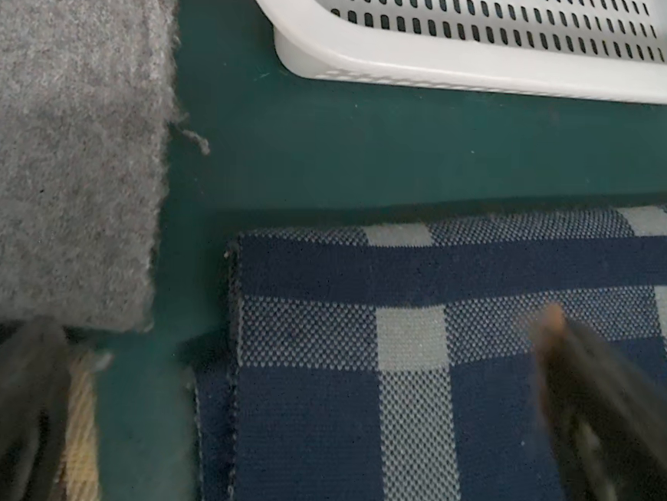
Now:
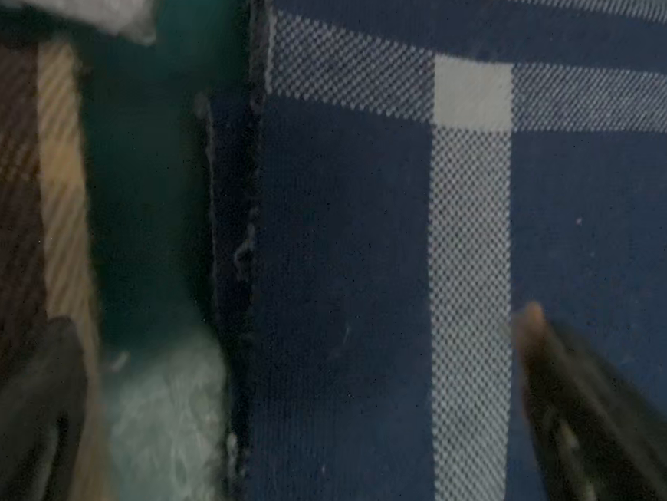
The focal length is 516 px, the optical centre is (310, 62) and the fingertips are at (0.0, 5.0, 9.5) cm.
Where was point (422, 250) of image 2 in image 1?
[378, 492]
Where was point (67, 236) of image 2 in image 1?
out of view
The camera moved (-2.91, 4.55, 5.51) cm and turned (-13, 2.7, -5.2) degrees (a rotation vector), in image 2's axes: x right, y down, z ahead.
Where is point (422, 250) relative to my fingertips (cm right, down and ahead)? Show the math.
Match in image 1: (378, 492)
Lens distortion: small
Corrected for the turn = (378, 492) rotated by (13, -2.7, 5.2) degrees = (317, 324)
Disparity in x = 317 − 422 = -105 px
Pixels from centre = 317 − 310 = 7 px
Depth = (focal length × move right − pixels from centre × move ahead) / disparity = (516 × (-2.91) − 7 × 5.51) / (-105) = (-1501.56 − 38.57) / (-105) = -1540.13 / (-105) = 14.7 cm
Right of the camera ≈ 3.2 cm
Down from the camera ≈ 5.0 cm
Offset = (right, down, depth) − fingertips = (3.2, 5.0, 14.7) − (0.0, 5.0, 9.5) = (3.2, 0.0, 5.2) cm
Is that point where the fingertips would close? no
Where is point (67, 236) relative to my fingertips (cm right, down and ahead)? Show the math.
Match in image 1: out of view, so can't triangulate
Depth by eye ≈ 10.3 cm
Right of the camera ≈ -4.8 cm
Down from the camera ≈ 3.3 cm
Offset = (right, down, depth) − fingertips = (-4.8, 3.3, 10.3) − (0.0, 5.0, 9.5) = (-4.8, -1.7, 0.8) cm
Is that point where the fingertips would close? no
